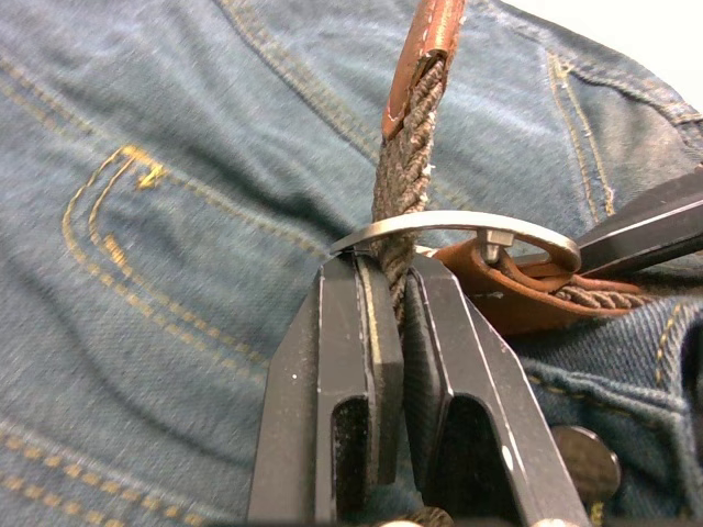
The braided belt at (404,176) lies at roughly three inches from the camera.
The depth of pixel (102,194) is five inches.
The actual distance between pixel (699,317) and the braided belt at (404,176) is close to three inches.
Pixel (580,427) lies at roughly three inches from the camera.
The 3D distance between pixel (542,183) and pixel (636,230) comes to three inches.
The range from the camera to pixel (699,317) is three inches.
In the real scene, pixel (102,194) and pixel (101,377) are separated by two inches, point to point.
